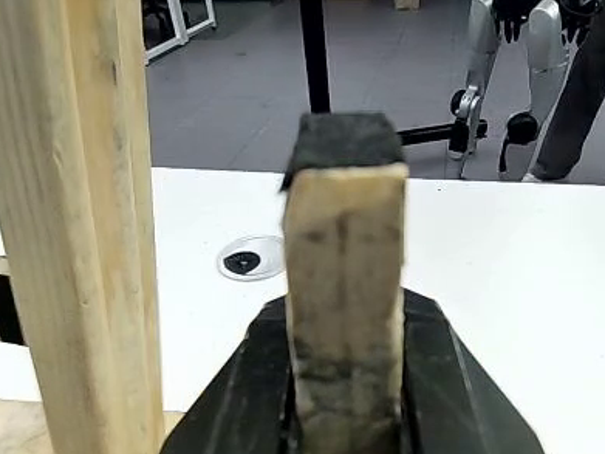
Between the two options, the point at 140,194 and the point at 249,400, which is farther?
the point at 140,194

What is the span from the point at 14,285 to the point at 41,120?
0.047 m

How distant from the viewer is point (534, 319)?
0.925 feet

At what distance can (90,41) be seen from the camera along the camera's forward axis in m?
0.094

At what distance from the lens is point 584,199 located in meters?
0.387

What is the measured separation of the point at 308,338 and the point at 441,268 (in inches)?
11.64

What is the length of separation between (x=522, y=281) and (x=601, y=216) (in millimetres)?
114

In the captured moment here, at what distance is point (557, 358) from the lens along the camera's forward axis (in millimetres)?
254

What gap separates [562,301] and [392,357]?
0.287m

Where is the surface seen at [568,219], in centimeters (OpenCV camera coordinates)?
(21.8, -0.7, 36.6)

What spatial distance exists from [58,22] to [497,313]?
0.909 feet

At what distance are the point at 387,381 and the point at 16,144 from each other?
86mm

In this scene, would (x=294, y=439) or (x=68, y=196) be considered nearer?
(x=294, y=439)

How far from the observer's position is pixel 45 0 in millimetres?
87

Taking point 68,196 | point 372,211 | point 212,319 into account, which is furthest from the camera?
point 212,319

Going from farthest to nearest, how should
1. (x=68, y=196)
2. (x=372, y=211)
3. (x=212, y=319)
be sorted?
(x=212, y=319) → (x=68, y=196) → (x=372, y=211)

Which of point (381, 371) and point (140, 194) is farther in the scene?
point (140, 194)

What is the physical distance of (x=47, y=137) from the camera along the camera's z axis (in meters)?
0.098

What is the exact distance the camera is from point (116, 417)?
5.45 inches

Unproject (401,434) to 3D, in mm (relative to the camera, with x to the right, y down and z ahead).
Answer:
(13, 27, 59)

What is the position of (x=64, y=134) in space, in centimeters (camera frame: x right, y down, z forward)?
(-4.5, -1.7, 9.8)

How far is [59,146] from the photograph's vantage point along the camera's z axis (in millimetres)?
99

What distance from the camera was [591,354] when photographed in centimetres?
25.4
